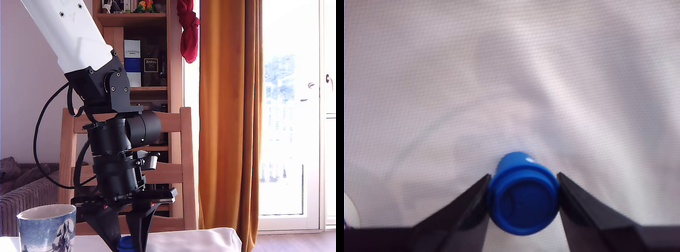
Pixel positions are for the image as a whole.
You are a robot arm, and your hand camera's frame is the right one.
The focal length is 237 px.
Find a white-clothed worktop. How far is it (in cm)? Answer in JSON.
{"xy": [512, 79], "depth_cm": 14.1}
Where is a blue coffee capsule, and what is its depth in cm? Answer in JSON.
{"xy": [523, 202], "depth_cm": 10.7}
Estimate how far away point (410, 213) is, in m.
0.153
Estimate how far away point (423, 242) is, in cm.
6.0
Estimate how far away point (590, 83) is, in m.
0.147
